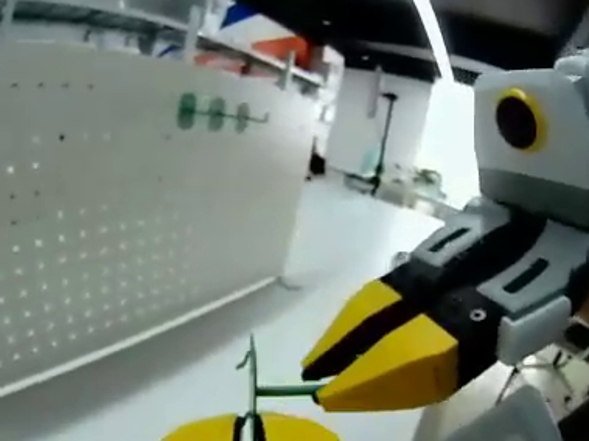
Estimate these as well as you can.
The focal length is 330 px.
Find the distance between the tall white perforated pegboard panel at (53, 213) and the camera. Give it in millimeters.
Depth: 257 millimetres.
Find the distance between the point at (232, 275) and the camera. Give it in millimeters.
Depth: 550 millimetres.
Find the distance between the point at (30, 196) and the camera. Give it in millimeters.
Depth: 231 millimetres.
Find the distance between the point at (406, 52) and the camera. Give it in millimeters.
Depth: 4358 millimetres.
